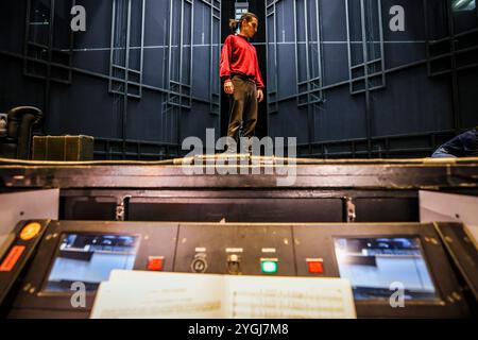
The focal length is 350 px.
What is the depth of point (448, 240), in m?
0.57
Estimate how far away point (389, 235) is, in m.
0.58
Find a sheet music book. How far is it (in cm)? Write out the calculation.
Location: (221, 295)
Endpoints: (98, 295), (353, 298)
Span in pixels = sqrt((353 - 98)**2 + (298 - 295)**2) = 255 px
Real span ~ 38.2 cm
Depth = focal length * real span / span in pixels = 350 * 38.2 / 255 = 52.4 cm
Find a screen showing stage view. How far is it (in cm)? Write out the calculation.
Location: (385, 268)
Endpoints: (336, 254), (431, 281)
Span in pixels = sqrt((431 - 336)**2 + (281 - 254)**2) = 99 px
Real span ~ 15.9 cm
Depth = focal length * real span / span in pixels = 350 * 15.9 / 99 = 56.2 cm
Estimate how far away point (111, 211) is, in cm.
68.2
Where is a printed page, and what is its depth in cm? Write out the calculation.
Location: (158, 295)
Endpoints: (96, 298), (222, 294)
Span in pixels = sqrt((222 - 96)**2 + (298 - 294)**2) = 126 px
Real span ~ 19.0 cm
Depth = focal length * real span / span in pixels = 350 * 19.0 / 126 = 52.8 cm
